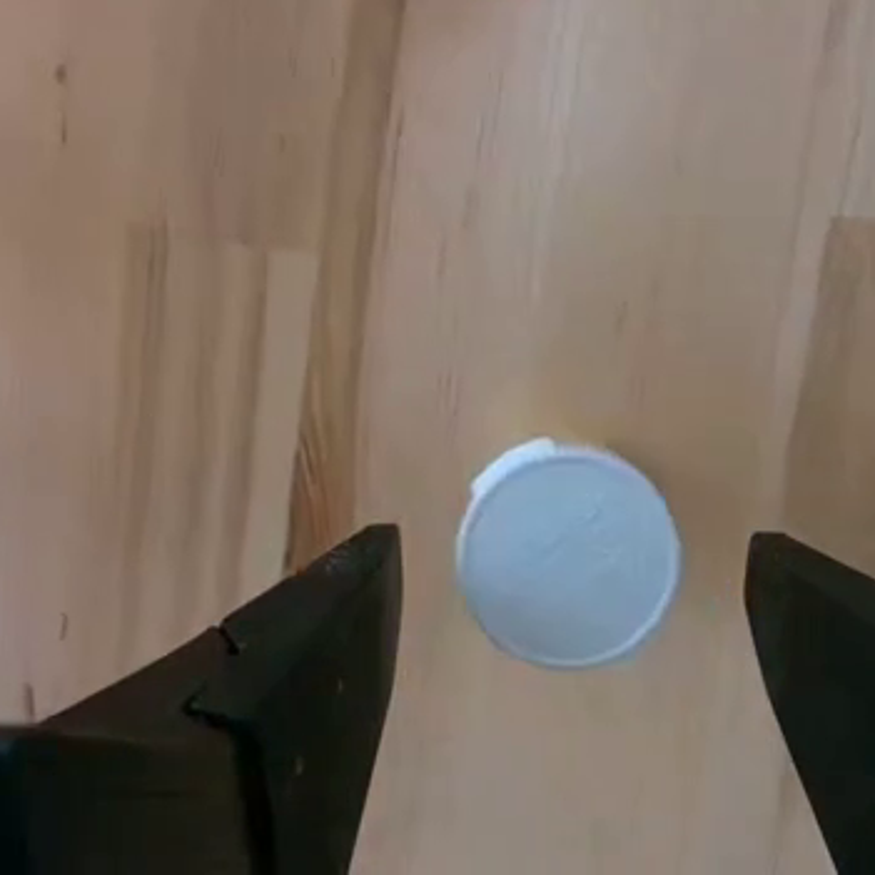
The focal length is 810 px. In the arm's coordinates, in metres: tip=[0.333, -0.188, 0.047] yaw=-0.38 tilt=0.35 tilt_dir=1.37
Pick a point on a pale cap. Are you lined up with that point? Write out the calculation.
Pale cap: at (567, 552)
Spot straight below the gripper: (587, 573)
Error right in the picture ≈ -0.003 m
Error up in the picture ≈ 0.004 m
Picture right, in the arm's axes = (cos(yaw), sin(yaw)) = (cos(-0.38), sin(-0.38)) = (0.929, -0.371)
Picture up, in the arm's axes = (-sin(yaw), cos(yaw)) = (0.371, 0.929)
Move = error right × picture right + error up × picture up = -0.003 × (0.929, -0.371) + 0.004 × (0.371, 0.929) = (-0.001, 0.005) m
Goal = tip + move = (0.333, -0.188) + (-0.001, 0.005) = (0.332, -0.183) m
Length of the move = √((-0.001)² + 0.005²) = 0.005 m
Lined up (within 0.02 m)? 0.005 < 0.02, so yes
